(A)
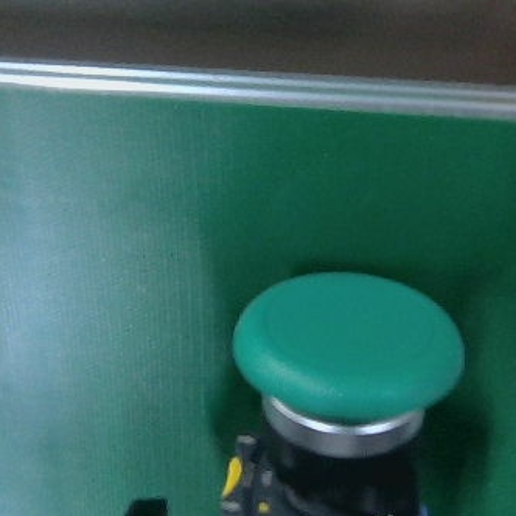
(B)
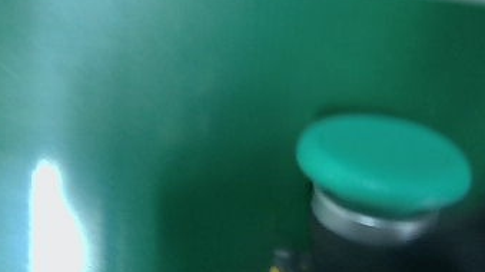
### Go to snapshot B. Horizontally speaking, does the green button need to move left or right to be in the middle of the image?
Left.

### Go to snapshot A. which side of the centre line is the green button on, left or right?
Right.

